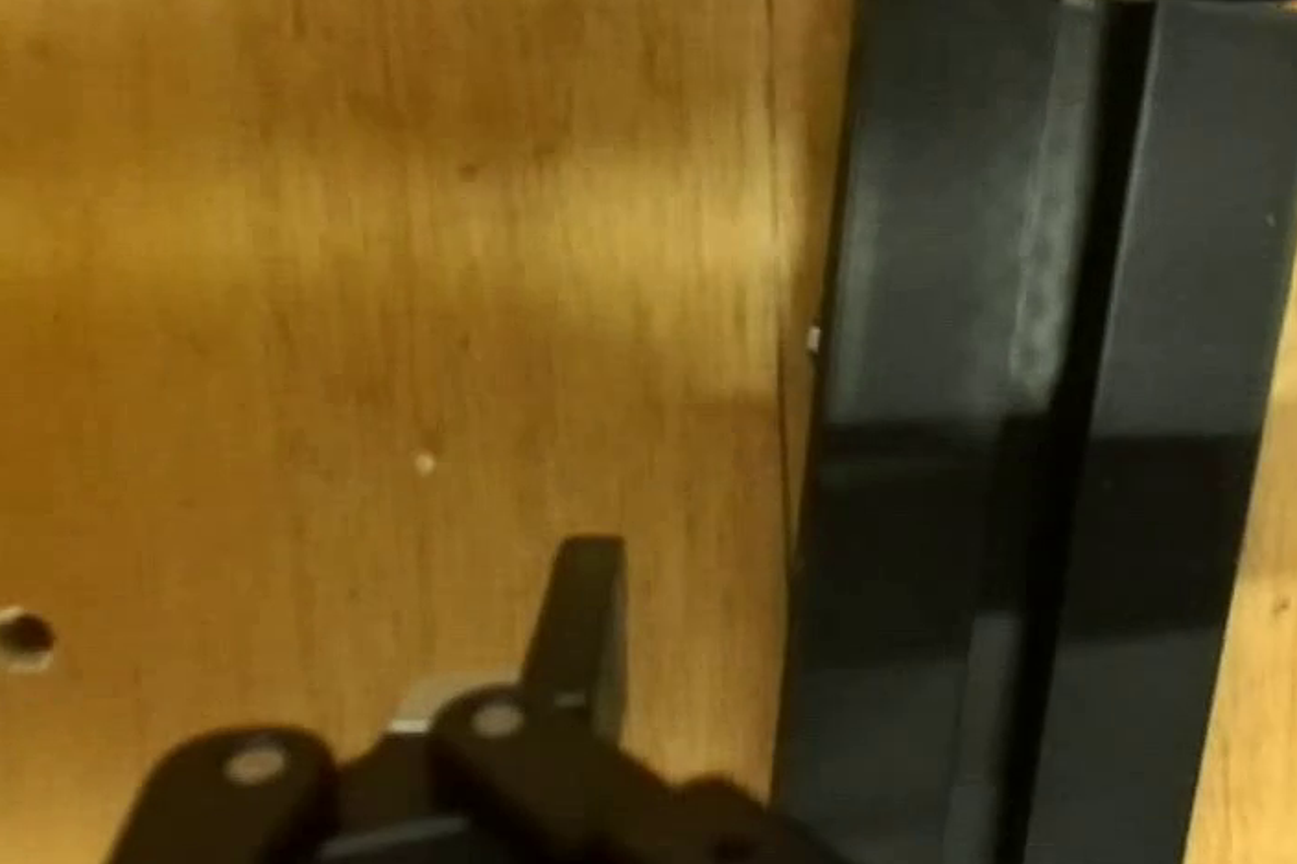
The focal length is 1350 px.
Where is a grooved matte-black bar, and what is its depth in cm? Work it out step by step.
Pixel: (1226, 128)
Endpoints: (1089, 427), (1256, 457)
Span in the image = sqrt((1256 - 1089)^2 + (457 - 427)^2) = 170 px
Real span ≈ 2.6 cm
Distance from the camera = focal length * real span / span in the image = 1350 * 2.6 / 170 = 20.6 cm
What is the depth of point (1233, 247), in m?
0.195
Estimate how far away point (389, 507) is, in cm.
20.5
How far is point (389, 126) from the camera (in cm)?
19.3
